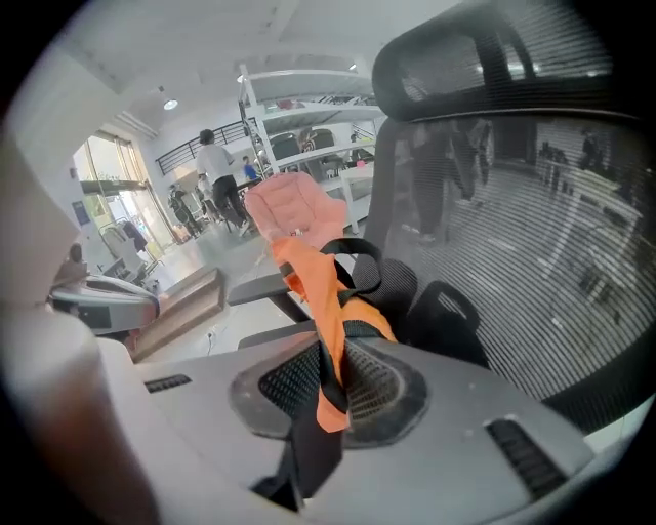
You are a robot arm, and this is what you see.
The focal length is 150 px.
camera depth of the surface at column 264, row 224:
1.14 metres.
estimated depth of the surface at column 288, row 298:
0.48 metres.
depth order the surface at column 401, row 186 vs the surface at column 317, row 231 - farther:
The surface at column 317, row 231.
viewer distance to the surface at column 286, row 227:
1.30 metres.
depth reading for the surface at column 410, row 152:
0.22 metres.
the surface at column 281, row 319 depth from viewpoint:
1.17 metres.
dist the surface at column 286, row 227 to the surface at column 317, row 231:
0.30 metres.
